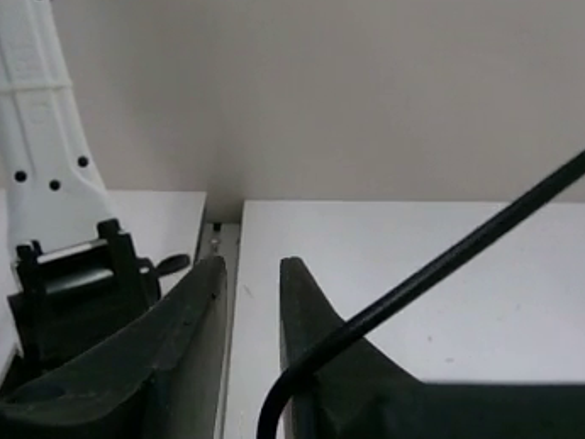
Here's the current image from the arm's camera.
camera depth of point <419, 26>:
0.621 metres
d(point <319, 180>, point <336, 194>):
0.025 metres
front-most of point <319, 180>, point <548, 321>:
Point <548, 321>
